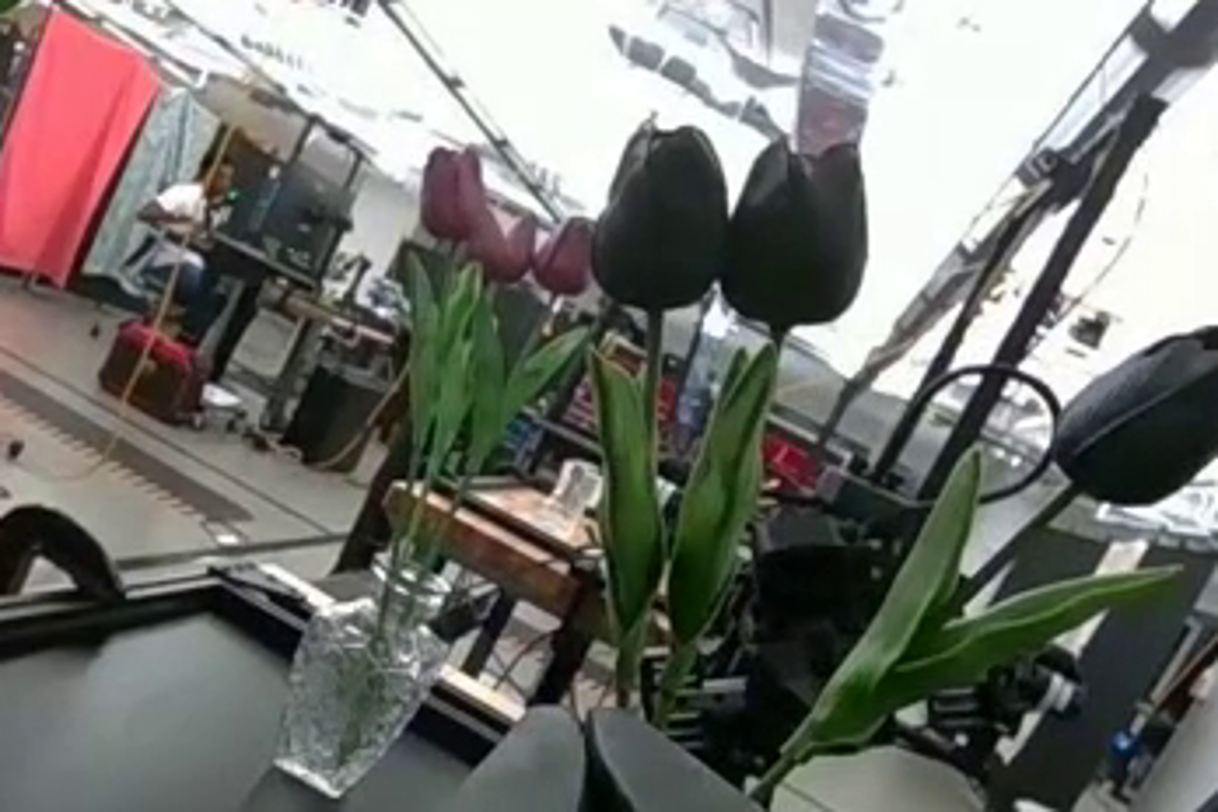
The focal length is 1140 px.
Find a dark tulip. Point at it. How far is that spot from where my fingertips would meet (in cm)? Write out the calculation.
Where the fingertips would meet: pixel (591, 767), depth ≈ 11.0 cm
Dark tulip: pixel (796, 267), depth ≈ 28.5 cm
Ahead = object depth - fingertip depth = 28.5 - 11.0 = 17.5 cm
Right of the fingertips ≈ 6.8 cm
Down from the fingertips ≈ -9.5 cm
Distance = √(ahead² + right² + down²) = √(17.5² + 6.8² + (-9.5)²) = 21.0 cm
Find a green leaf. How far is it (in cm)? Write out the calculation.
Location: (726, 474)
Edge pixels: (677, 642), (766, 343)
Apparent size = √((766 - 677)² + (642 - 343)²) = 312 px
Physical size ≈ 8.5 cm
Depth = focal length × physical size / apparent size = 1140 × 8.5 / 312 = 31.1 cm
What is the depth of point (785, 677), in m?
0.568
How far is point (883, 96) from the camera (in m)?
4.690
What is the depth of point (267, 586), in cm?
86.3
